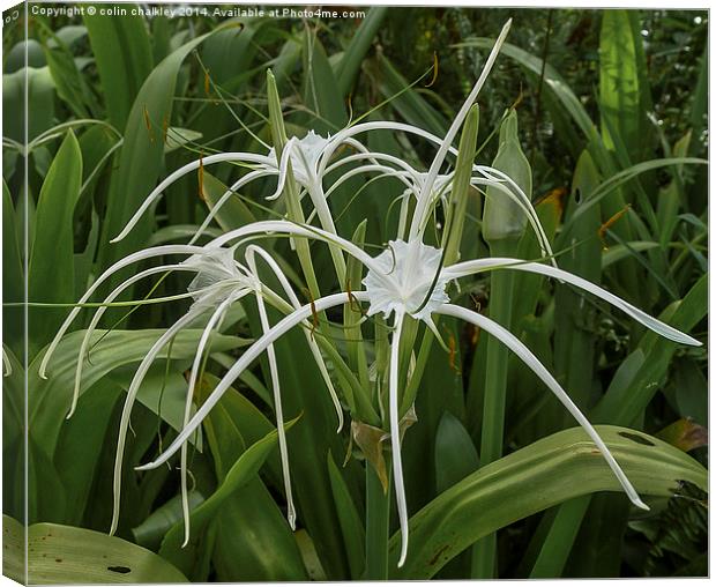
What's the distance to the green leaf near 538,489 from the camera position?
Roughly 0.697 m from the viewpoint.
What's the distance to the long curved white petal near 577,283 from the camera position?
Roughly 0.629 m from the viewpoint.
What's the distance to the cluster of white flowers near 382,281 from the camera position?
Roughly 0.605 m from the viewpoint.
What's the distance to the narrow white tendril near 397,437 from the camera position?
Roughly 0.571 m from the viewpoint.
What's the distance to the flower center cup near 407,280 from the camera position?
Roughly 0.605 m from the viewpoint.
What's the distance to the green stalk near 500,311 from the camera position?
Roughly 0.705 m from the viewpoint.
